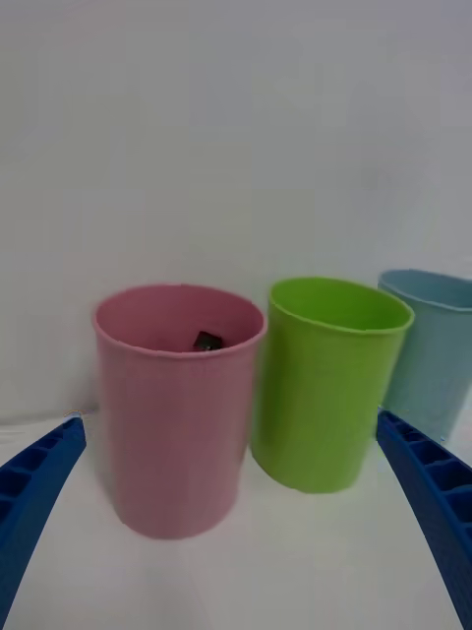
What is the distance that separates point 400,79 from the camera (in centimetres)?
50.1

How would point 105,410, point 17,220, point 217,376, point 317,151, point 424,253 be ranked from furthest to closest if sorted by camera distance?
point 424,253
point 317,151
point 17,220
point 105,410
point 217,376

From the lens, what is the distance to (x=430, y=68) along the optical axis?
20.00 inches

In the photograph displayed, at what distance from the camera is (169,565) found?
0.367m

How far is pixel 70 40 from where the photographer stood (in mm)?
386

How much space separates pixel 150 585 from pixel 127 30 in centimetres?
54.6

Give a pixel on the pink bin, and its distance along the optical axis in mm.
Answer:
(181, 413), 323 mm

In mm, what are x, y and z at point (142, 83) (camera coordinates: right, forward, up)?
(-101, 419, 255)

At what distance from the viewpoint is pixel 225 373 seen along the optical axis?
31.9 centimetres

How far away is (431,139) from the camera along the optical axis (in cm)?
55.2

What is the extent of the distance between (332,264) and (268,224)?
12.7 cm

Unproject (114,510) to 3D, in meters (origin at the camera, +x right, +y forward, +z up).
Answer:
(-0.130, 0.416, -0.210)

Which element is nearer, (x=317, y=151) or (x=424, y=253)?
(x=317, y=151)

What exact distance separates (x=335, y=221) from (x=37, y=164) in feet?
1.269

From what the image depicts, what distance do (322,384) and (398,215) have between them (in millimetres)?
336

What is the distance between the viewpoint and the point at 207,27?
1.371ft

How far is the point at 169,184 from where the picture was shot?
0.465 metres

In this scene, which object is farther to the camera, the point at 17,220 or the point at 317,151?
the point at 317,151
